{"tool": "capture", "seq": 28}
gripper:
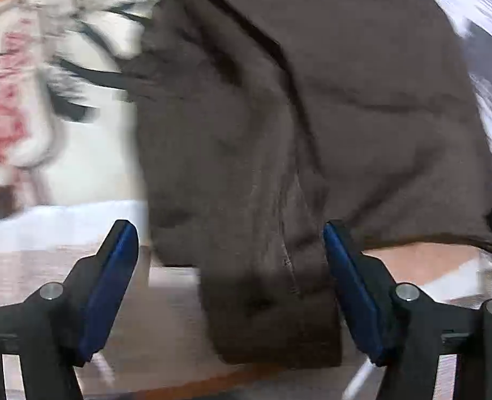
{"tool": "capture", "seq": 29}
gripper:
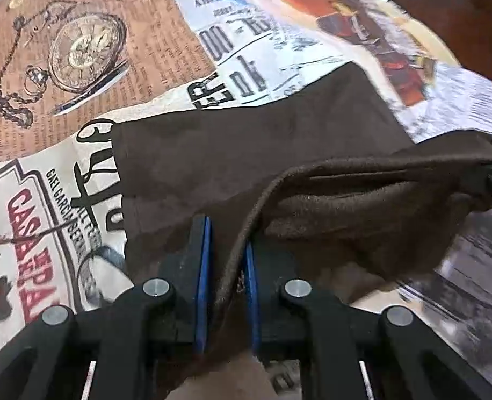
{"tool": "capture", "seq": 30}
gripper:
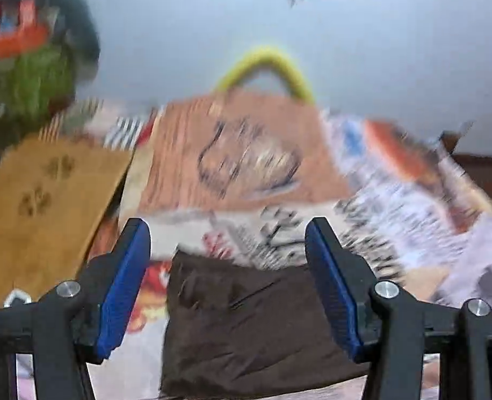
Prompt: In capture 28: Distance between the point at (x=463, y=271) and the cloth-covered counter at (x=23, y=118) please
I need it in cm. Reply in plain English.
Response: Estimated: 27.0 centimetres.

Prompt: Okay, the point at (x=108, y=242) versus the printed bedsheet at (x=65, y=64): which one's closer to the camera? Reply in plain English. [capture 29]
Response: Looks like the point at (x=108, y=242).

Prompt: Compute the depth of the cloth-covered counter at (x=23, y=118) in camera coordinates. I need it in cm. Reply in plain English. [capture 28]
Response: I'd say 17.1 centimetres.

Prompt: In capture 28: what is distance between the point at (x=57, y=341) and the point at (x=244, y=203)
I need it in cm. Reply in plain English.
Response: Best guess: 9.2 centimetres.

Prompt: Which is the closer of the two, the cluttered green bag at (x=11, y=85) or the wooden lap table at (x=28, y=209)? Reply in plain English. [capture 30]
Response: It looks like the wooden lap table is nearer.

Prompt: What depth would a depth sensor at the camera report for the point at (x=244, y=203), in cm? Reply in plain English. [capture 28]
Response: It's 13.7 centimetres away.

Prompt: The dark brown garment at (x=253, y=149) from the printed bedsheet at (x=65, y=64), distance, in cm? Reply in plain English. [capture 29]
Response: Approximately 31.2 centimetres.

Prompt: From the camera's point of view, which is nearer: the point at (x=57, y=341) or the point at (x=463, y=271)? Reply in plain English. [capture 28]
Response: The point at (x=57, y=341) sits closer.

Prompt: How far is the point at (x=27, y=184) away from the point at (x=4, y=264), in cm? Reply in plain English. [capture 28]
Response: roughly 5.0 centimetres

